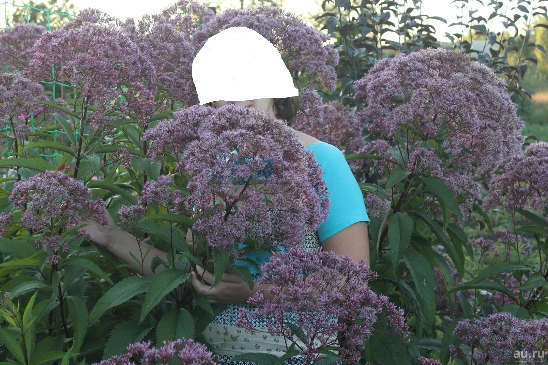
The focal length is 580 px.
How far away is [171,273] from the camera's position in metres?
2.32

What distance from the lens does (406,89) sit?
11.1ft

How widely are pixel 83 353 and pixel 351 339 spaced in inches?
50.5

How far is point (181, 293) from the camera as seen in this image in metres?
2.57

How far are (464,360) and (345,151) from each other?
2691 mm

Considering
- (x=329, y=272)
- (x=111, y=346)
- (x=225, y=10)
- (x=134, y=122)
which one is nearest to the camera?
(x=329, y=272)

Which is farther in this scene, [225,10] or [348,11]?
[348,11]

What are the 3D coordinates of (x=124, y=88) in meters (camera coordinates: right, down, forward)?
(-0.97, -0.61, 3.76)

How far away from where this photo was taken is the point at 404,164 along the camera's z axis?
318cm

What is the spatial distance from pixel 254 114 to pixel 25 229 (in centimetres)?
172

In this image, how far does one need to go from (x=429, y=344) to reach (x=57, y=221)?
2.21 metres

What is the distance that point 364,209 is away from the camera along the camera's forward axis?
9.25ft

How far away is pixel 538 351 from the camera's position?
1929 mm

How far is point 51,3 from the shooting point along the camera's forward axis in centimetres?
2066

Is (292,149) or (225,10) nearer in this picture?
(292,149)

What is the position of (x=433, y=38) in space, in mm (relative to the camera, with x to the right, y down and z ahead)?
(1555, -1405, 5664)

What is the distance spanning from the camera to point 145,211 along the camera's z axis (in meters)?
3.26

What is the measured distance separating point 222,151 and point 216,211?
0.73 feet

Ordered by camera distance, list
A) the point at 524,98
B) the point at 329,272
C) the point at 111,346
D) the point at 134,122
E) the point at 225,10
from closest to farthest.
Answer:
the point at 329,272
the point at 111,346
the point at 134,122
the point at 225,10
the point at 524,98

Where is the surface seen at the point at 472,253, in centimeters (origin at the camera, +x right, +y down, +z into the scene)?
(129, 46, 376)

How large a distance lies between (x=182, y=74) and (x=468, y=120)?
170cm

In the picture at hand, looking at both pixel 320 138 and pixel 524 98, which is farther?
pixel 524 98

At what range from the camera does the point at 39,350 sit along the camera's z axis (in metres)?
2.47
